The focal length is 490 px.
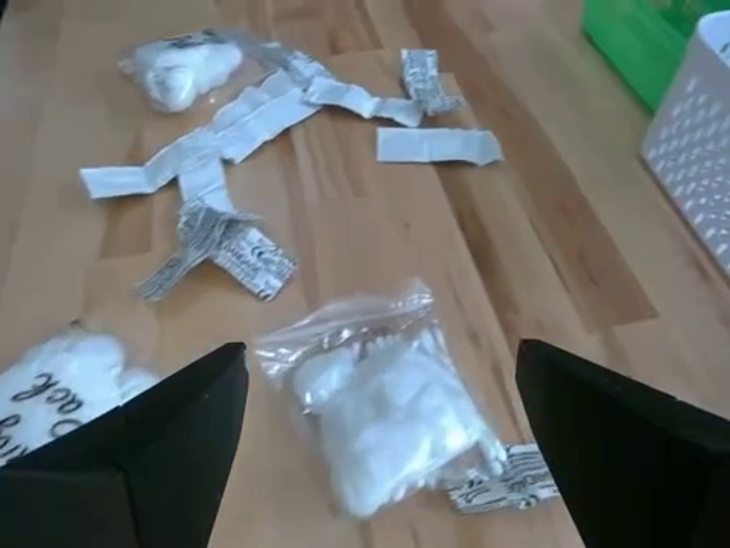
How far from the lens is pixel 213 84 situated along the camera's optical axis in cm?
35.9

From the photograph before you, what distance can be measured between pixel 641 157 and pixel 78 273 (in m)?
0.369

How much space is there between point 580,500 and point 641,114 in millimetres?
364

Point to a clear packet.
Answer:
(373, 387)

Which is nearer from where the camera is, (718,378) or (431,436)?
(431,436)

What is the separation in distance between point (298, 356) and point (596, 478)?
0.594 feet

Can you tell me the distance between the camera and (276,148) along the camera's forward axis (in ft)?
1.099

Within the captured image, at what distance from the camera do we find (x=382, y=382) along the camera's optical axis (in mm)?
225

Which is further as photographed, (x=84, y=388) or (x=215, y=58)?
(x=215, y=58)

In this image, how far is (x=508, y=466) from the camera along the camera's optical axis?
0.217 m

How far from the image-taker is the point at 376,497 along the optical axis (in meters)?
0.193

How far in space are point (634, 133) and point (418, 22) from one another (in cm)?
20.0

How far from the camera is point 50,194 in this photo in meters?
0.305

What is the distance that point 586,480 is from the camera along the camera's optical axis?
0.274 ft

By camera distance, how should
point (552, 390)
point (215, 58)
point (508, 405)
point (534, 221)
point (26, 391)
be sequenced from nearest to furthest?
1. point (552, 390)
2. point (26, 391)
3. point (508, 405)
4. point (534, 221)
5. point (215, 58)

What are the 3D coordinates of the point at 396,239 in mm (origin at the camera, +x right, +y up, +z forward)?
(18, 20, 296)

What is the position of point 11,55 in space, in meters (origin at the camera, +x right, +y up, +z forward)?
(-0.293, 0.181, 0.389)

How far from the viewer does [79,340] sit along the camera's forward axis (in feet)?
0.725
